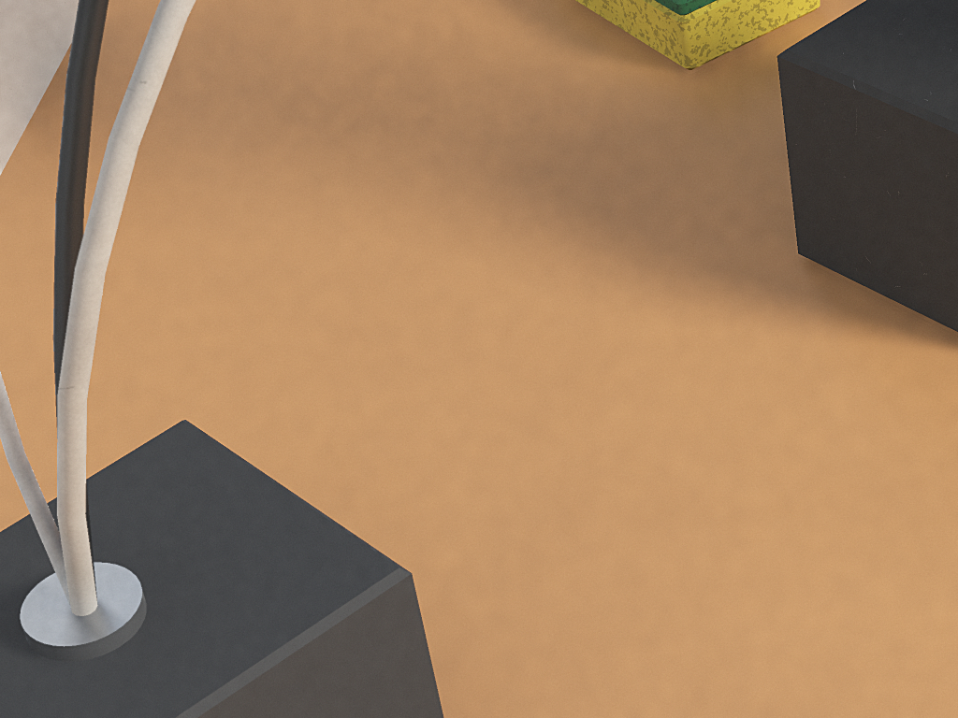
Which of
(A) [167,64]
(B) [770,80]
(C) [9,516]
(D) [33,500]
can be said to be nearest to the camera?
(A) [167,64]

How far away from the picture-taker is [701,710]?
2.434ft

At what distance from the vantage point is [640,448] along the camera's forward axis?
2.726ft

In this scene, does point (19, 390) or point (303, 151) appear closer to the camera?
point (19, 390)

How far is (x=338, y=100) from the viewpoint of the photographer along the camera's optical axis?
101.1 centimetres

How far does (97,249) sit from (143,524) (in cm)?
13.3

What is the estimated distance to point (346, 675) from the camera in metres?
0.697

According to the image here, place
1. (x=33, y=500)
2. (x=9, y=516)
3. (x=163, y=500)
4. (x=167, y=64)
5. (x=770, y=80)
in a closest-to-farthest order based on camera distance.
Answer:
(x=167, y=64)
(x=33, y=500)
(x=163, y=500)
(x=9, y=516)
(x=770, y=80)

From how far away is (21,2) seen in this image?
3.371 feet

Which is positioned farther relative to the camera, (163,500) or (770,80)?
(770,80)

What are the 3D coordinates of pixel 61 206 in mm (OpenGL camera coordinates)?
(-92, 34, -636)

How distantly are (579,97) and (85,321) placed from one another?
395mm

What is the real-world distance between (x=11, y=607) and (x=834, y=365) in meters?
0.266

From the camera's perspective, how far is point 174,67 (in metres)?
1.047

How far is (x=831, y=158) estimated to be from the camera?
2.803ft

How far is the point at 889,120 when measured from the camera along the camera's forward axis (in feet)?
2.702

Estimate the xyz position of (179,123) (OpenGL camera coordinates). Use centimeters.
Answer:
(-10.5, 8.2, -101.5)

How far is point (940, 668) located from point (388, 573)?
149 mm

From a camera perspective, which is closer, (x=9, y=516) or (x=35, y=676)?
(x=35, y=676)

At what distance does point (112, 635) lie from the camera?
687 millimetres

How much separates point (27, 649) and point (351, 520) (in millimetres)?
151

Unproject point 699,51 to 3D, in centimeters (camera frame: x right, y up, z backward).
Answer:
(7.5, 10.5, -98.7)

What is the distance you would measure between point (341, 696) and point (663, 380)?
194 mm
